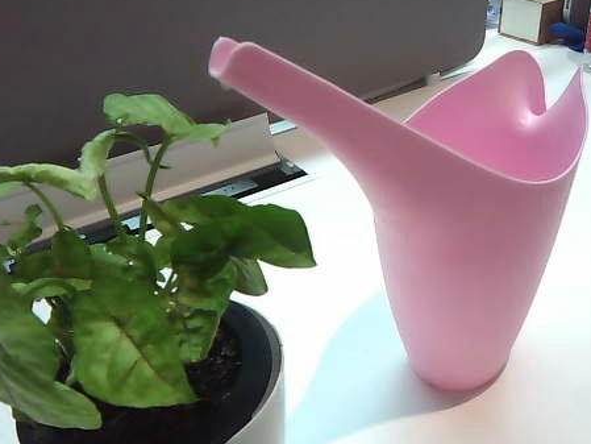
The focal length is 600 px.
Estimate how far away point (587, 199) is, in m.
0.664
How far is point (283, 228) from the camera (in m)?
0.273
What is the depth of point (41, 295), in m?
0.235
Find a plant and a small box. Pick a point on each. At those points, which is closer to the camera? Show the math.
Plant: pixel (138, 305), depth ~ 22.8 cm
Small box: pixel (531, 8), depth ~ 107.1 cm
Depths: 22.8 < 107.1
Answer: plant
